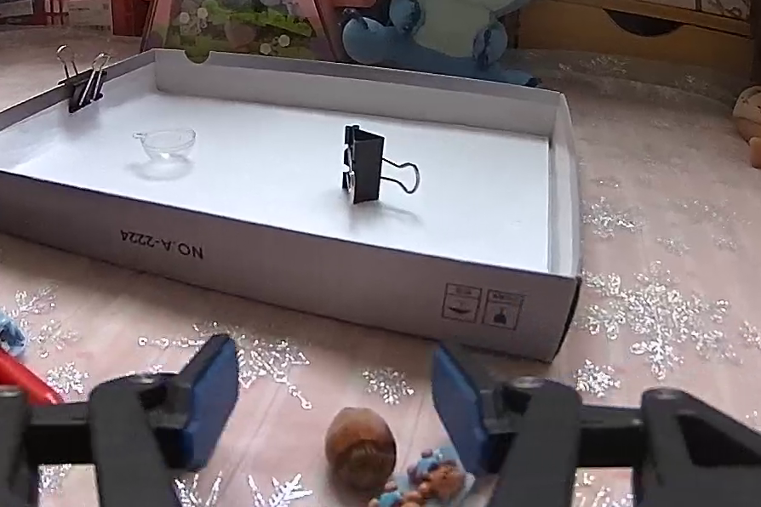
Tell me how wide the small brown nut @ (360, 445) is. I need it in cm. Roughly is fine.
2 centimetres

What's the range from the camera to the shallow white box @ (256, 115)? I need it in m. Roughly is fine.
0.42 metres

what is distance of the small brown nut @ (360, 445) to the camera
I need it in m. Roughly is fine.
0.16 metres

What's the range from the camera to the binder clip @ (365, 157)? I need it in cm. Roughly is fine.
31 centimetres

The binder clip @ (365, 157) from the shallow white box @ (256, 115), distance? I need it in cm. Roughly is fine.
14 centimetres

